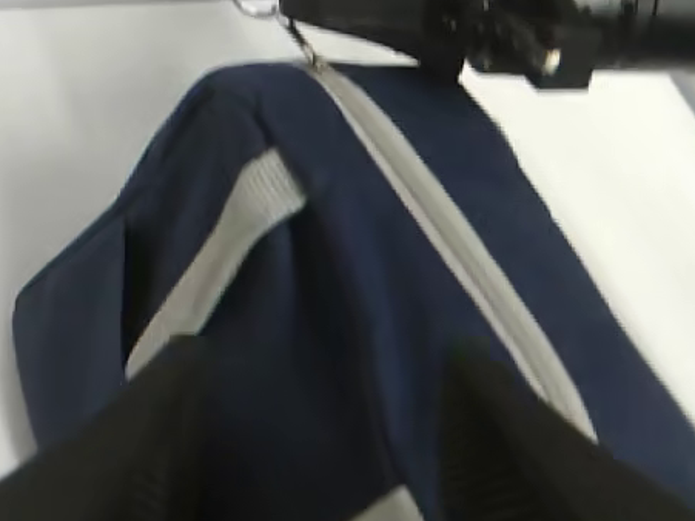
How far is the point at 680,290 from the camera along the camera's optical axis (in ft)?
2.157

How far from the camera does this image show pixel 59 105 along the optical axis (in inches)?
17.27

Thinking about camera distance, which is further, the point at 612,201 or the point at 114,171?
the point at 612,201

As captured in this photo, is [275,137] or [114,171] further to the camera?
[114,171]

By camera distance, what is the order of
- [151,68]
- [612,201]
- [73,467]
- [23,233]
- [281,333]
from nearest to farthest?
[73,467], [281,333], [23,233], [151,68], [612,201]

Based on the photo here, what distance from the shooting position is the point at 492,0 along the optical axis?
0.267 meters

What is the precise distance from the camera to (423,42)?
27.9 cm

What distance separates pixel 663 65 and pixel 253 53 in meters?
0.315

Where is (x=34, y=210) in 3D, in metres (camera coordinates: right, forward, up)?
(-0.168, 0.403, 0.027)

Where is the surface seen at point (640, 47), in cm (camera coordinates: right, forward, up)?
(10.9, 28.4, 8.0)

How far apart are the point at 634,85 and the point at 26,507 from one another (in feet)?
2.619

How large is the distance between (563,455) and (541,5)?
8.06 inches

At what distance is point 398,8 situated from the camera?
27.2 centimetres

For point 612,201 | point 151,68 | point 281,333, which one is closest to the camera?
point 281,333

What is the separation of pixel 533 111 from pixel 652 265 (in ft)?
0.538

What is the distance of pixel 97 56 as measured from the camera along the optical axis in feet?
1.534

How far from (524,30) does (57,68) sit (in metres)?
0.306

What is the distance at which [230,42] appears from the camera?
0.529m

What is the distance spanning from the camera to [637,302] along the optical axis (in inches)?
24.47

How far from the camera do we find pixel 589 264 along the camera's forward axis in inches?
24.03

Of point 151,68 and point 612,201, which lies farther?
point 612,201

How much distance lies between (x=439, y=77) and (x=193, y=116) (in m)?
0.100

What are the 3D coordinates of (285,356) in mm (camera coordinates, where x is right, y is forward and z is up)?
(-16, 201, -25)
